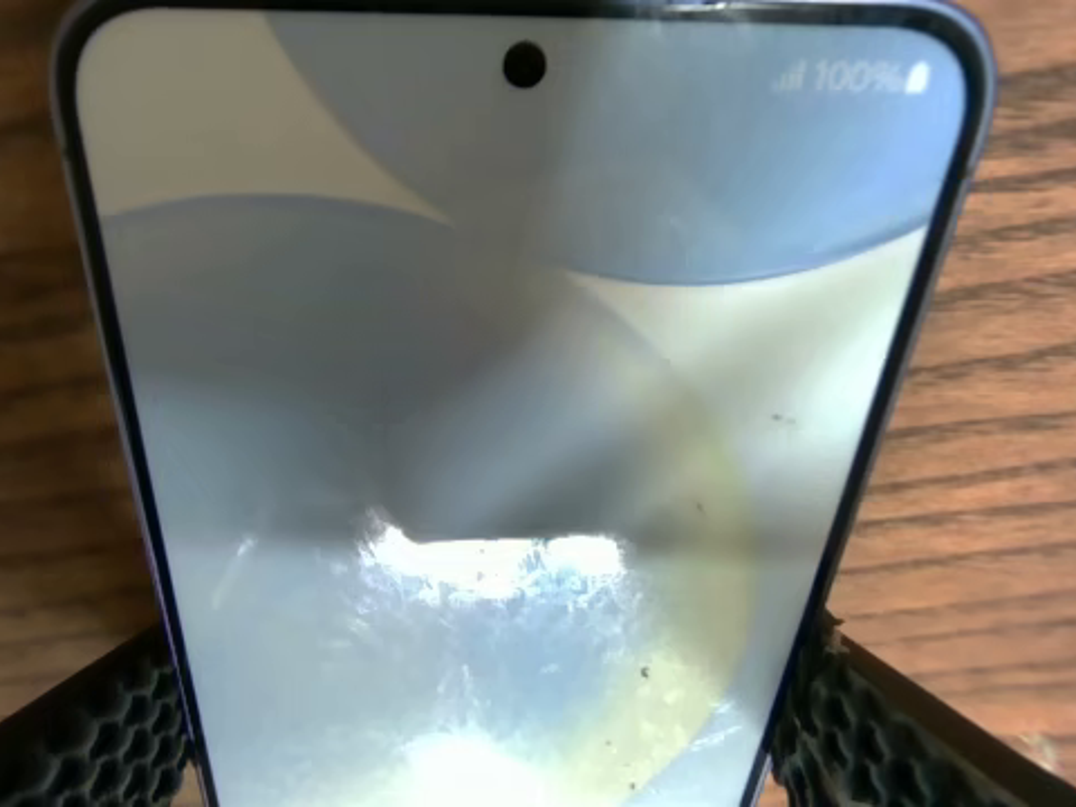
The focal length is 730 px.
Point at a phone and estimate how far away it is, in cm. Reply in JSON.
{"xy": [516, 243], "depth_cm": 6.1}
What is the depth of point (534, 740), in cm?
8.9
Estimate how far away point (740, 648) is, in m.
0.08
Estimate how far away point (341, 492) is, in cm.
7.2
